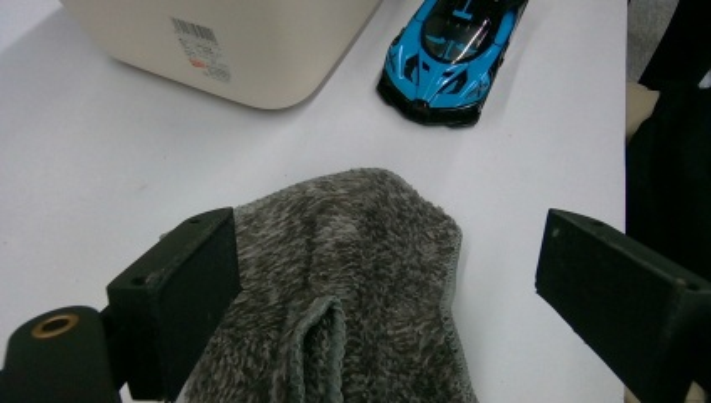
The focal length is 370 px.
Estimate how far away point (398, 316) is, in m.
0.15
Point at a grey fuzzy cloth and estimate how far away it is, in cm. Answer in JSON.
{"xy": [336, 331], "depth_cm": 10.5}
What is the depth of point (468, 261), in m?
0.18
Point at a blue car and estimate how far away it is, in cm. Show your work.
Pixel: (448, 49)
Endpoints: (401, 32), (495, 71)
Apparent size = sqrt((495 - 401)^2 + (71 - 32)^2) = 102 px
True size: about 6.5 cm
Depth = focal length * true size / apparent size = 370 * 6.5 / 102 = 23.6 cm
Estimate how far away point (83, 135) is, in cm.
22.4
